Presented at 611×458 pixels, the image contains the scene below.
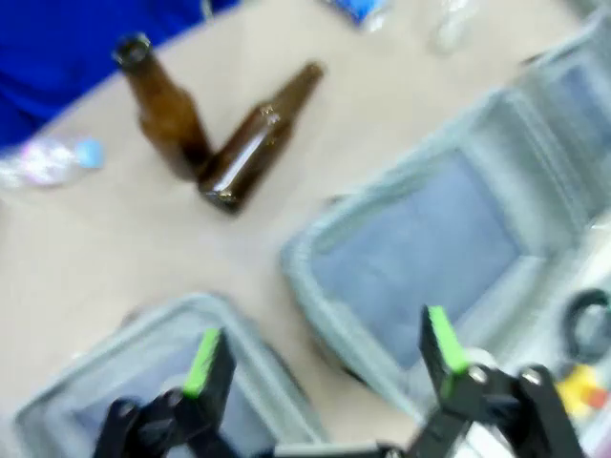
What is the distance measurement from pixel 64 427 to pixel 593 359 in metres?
0.86

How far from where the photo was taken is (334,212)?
241mm

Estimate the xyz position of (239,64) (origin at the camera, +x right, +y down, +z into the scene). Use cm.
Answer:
(-8.4, -21.3, 39.3)

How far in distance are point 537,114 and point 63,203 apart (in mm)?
616

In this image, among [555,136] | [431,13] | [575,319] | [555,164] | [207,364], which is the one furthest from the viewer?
[575,319]

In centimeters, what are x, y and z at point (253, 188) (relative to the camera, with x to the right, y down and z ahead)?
(-5.1, -4.5, 33.4)

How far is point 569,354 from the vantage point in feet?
1.60

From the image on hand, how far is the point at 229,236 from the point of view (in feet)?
1.17

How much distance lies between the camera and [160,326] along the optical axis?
32.4cm

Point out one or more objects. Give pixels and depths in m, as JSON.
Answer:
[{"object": "brown bottles", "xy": [206, 144], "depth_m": 0.321}]

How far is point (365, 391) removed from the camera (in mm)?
337

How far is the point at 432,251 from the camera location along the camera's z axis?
1.187ft

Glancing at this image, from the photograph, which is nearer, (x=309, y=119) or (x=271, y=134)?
(x=271, y=134)

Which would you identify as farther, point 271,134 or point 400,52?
point 400,52

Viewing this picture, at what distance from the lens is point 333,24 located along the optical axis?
1.358 feet

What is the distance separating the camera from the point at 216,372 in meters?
0.12

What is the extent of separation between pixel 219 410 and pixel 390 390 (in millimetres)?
172

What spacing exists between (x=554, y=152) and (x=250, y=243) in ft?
1.13
